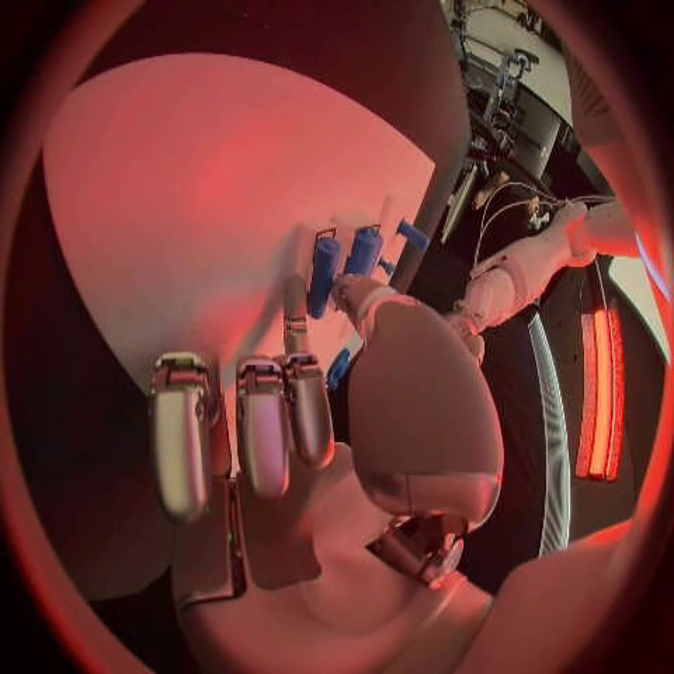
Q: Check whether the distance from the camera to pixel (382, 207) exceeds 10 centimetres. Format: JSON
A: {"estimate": true}
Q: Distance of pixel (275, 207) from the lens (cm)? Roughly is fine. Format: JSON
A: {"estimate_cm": 9}
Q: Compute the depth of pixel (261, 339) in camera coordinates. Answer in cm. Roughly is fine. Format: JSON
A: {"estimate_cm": 13}
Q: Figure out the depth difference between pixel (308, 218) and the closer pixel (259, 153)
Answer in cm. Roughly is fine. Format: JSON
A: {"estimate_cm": 5}
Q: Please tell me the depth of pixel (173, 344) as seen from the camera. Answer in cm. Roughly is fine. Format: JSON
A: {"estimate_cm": 7}
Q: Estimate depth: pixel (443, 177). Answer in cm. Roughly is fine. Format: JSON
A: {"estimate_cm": 31}
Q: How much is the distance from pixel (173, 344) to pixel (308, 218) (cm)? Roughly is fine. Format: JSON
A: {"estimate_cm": 10}
